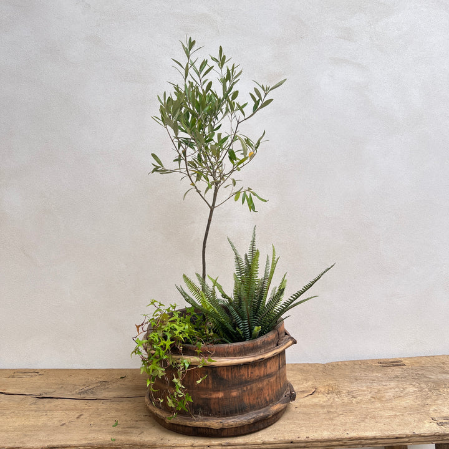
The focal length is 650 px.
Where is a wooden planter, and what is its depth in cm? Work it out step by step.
Location: (232, 388)
Endpoints: (162, 424), (295, 341)
Apparent size = √((295 − 162)² + (424 − 341)²) = 157 px
Physical size ≈ 40.7 cm
Distance from the camera = focal length × physical size ÷ apparent size = 650 × 40.7 ÷ 157 = 168.5 cm
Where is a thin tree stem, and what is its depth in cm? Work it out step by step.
Location: (207, 229)
Endpoints: (202, 277), (215, 185)
Apparent size = √((215 − 202)² + (277 − 185)²) = 93 px
Physical size ≈ 26.5 cm
Distance from the camera = focal length × physical size ÷ apparent size = 650 × 26.5 ÷ 93 = 185.2 cm
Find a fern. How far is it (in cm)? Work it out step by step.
Location: (245, 297)
Endpoints: (196, 308), (332, 266)
Apparent size = √((332 − 196)² + (308 − 266)²) = 142 px
Physical size ≈ 38.8 cm
Distance from the camera = focal length × physical size ÷ apparent size = 650 × 38.8 ÷ 142 = 177.6 cm
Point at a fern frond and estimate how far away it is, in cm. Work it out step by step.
Location: (237, 259)
Endpoints: (228, 237), (241, 275)
Apparent size = √((241 − 228)² + (275 − 237)²) = 40 px
Physical size ≈ 11.2 cm
Distance from the camera = focal length × physical size ÷ apparent size = 650 × 11.2 ÷ 40 = 182.0 cm
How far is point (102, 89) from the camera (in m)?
2.18
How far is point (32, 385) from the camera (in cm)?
203.7
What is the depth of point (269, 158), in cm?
219.3
